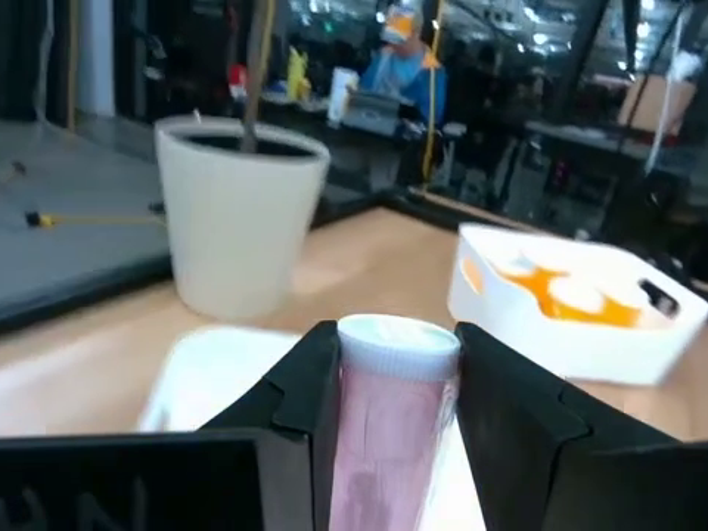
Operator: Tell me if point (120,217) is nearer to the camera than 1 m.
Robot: No
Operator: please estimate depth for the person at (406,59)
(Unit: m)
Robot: 2.47 m
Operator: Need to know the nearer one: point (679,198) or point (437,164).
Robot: Point (679,198)
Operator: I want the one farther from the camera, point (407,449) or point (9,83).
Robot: Point (9,83)
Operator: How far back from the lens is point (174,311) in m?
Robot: 0.39 m
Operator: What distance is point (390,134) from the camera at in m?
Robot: 1.99 m
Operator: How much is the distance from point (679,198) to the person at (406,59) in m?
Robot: 2.17 m
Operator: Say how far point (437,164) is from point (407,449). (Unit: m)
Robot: 2.41 m
